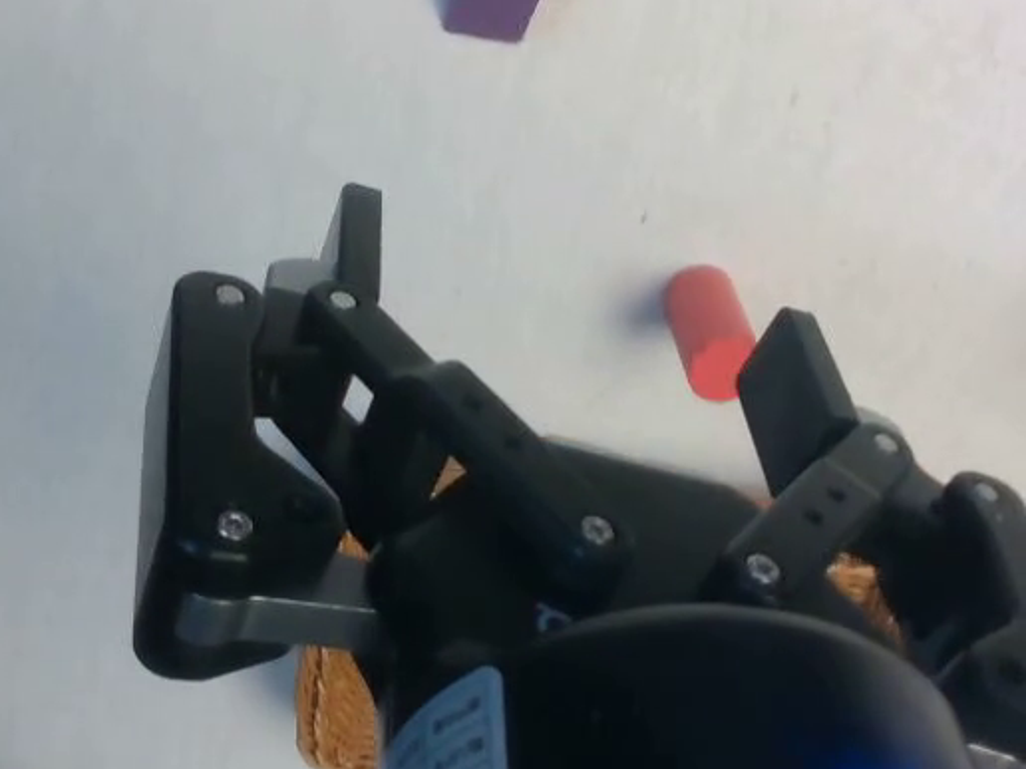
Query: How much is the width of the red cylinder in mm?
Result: 28 mm.
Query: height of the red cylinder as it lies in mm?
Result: 61 mm.
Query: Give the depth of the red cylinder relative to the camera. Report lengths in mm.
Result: 468 mm.
